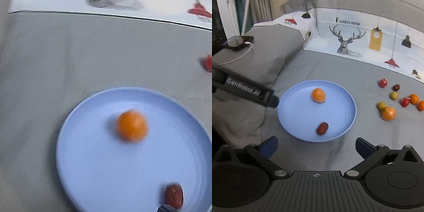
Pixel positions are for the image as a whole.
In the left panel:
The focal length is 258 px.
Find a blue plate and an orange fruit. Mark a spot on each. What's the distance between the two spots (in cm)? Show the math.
Blue plate: pixel (93, 156), depth ≈ 30.1 cm
Orange fruit: pixel (131, 124), depth ≈ 30.2 cm
Offset in the image plane ≈ 5.9 cm
Depth offset = 30.2 - 30.1 = 0.1 cm
Straight-line distance = sqrt(offset in the image plane^2 + depth offset^2) = sqrt(5.9^2 + 0.1^2) = 5.9 cm
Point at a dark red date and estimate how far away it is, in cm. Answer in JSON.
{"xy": [174, 195], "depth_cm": 27.0}
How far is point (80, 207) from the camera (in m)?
0.25
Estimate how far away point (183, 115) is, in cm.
32.4
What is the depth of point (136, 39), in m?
0.43
